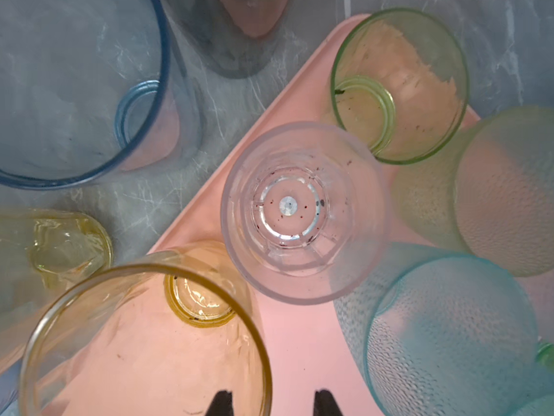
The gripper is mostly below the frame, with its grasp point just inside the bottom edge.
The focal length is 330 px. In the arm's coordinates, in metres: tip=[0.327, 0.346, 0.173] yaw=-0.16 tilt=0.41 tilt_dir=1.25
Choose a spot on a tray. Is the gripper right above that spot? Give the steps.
Tray: at (310, 356)
Going straight down, the gripper lands at: (278, 378)
Offset right in the picture ≈ 0.035 m
Offset up in the picture ≈ -0.057 m (as if seen from straight overhead; perspective puts the point's pixel above the landing spot)
Picture right, in the arm's axes = (cos(yaw), sin(yaw)) = (cos(-0.16), sin(-0.16)) = (0.987, -0.159)
Picture up, in the arm's axes = (-sin(yaw), cos(yaw)) = (0.159, 0.987)
Move = offset right * picture right + offset up * picture up = 0.035 * (0.987, -0.159) + (-0.057) * (0.159, 0.987) = (0.025, -0.062) m
New position = tip + move = (0.327, 0.346) + (0.025, -0.062) = (0.352, 0.284) m
Distance to move = sqrt(0.025^2 + (-0.062)^2) = 0.067 m
Lined up (within 0.02 m)? 0.067 >= 0.02, so no
